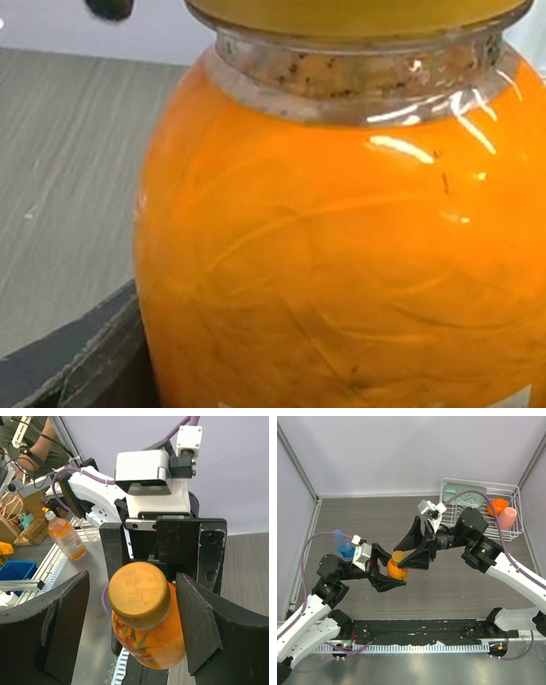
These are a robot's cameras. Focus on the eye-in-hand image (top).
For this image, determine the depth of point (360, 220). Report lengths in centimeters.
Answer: Maybe 7.8 cm.
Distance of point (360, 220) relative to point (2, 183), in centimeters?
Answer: About 62.8 cm, straight-line.
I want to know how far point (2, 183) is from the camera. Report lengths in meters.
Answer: I'd estimate 0.661 m.
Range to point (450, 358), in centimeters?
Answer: It's roughly 8.4 cm from the lens.
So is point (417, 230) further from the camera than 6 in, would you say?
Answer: no
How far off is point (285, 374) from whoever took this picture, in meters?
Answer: The camera is 0.086 m from point (285, 374).
